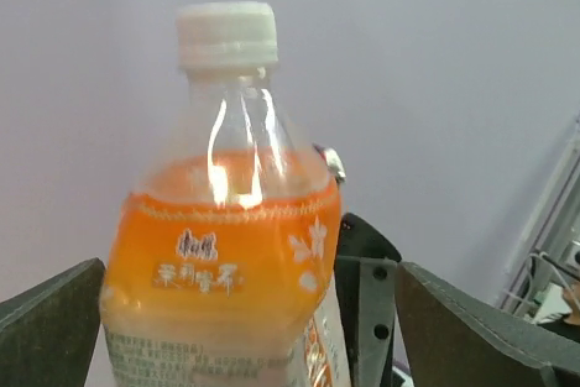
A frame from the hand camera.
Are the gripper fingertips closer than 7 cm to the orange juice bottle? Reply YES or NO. YES
